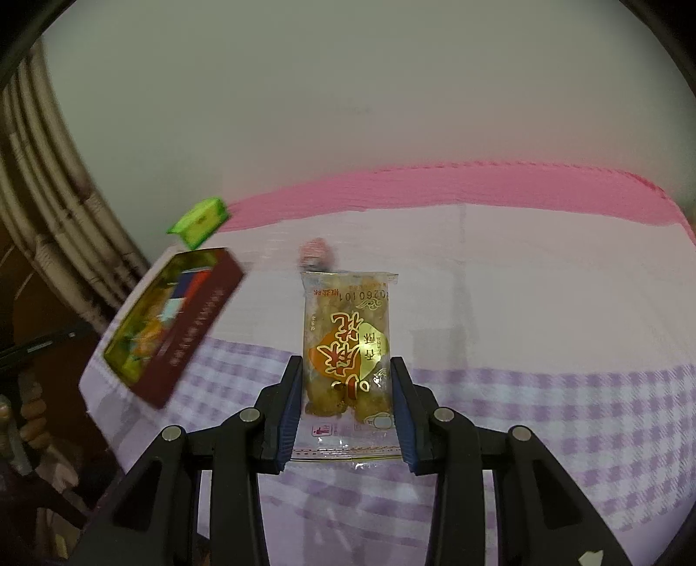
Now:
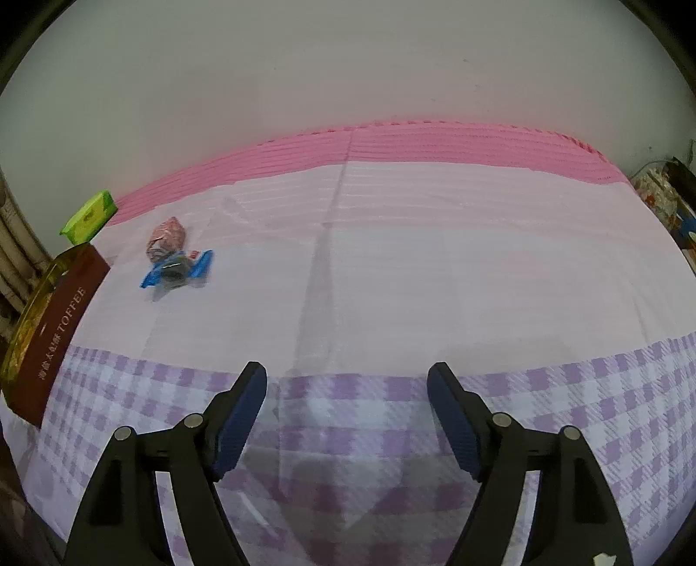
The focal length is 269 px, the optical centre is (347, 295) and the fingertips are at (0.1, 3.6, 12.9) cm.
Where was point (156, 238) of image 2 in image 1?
[310, 255]
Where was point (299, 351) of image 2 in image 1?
[452, 354]
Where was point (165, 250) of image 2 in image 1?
[319, 267]
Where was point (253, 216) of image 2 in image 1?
[391, 245]
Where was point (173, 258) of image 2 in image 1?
[328, 274]
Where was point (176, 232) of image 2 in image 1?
[324, 251]
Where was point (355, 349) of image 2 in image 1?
[489, 355]
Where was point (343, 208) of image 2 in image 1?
[466, 247]
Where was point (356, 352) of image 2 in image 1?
[487, 357]
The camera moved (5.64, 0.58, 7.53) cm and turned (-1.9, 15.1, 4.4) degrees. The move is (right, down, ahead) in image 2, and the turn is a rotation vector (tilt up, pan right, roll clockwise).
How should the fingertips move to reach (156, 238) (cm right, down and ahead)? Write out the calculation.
Same point in image 1: (310, 255)
Lens distortion: too large to triangulate
Estimated depth: about 21.0 cm
Right of the camera: about -18.6 cm
Down from the camera: about -5.6 cm
Offset = (right, down, depth) - fingertips = (-18.6, -5.6, 21.0) - (0.1, 3.6, 12.9) = (-18.7, -9.2, 8.1) cm
Between the fingers? no
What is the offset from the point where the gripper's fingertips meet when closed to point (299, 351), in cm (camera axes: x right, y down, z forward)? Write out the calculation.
Same point in image 1: (452, 354)
Lens distortion: too large to triangulate
Estimated depth: about 14.2 cm
Right of the camera = (x - centre x) * depth / focal length = (299 - 347) * 14.2 / 269 = -2.5 cm
Down from the camera = (y - centre y) * depth / focal length = (351 - 295) * 14.2 / 269 = 3.0 cm
Offset = (right, down, depth) - fingertips = (-2.5, 3.0, 14.2) - (0.1, 3.6, 12.9) = (-2.6, -0.6, 1.3) cm
Between the fingers? maybe
